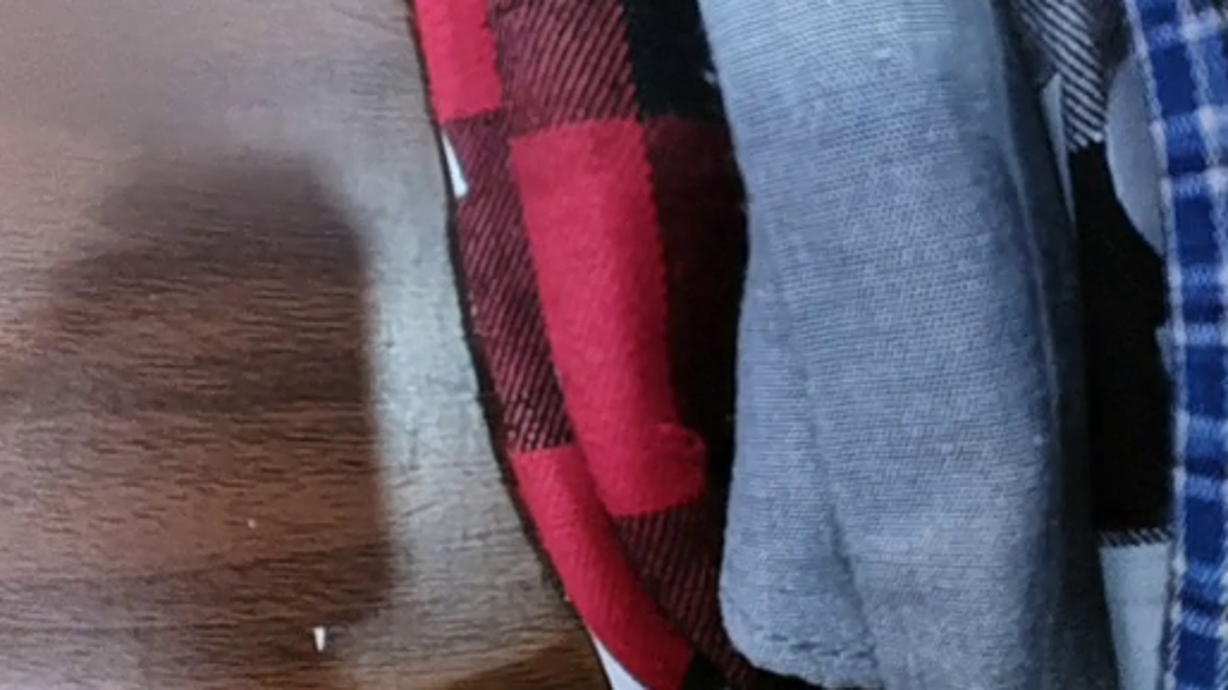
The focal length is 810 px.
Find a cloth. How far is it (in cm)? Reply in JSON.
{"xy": [904, 526], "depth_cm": 5.9}
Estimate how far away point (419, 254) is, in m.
0.09
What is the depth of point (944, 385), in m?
0.06
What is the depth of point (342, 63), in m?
0.09
